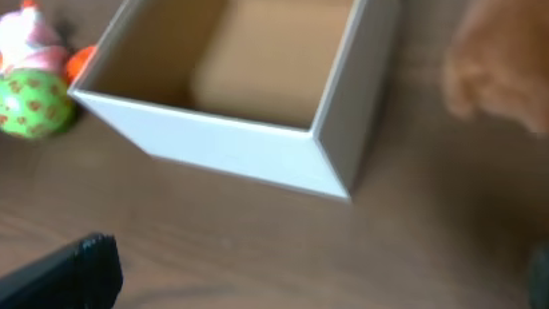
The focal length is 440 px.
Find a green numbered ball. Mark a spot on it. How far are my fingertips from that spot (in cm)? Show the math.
Where the fingertips would meet: at (318, 274), depth ≈ 9.5 cm
Green numbered ball: at (27, 103), depth ≈ 37.9 cm
Forward = object depth - fingertip depth = 37.9 - 9.5 = 28.4 cm
Right of the fingertips ≈ -25.7 cm
Down from the fingertips ≈ -4.4 cm
Straight-line distance = √(forward² + right² + down²) = √(28.4² + (-25.7)² + (-4.4)²) = 38.6 cm
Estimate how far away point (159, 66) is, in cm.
37.3
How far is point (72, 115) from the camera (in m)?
0.42
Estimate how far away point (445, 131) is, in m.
0.33
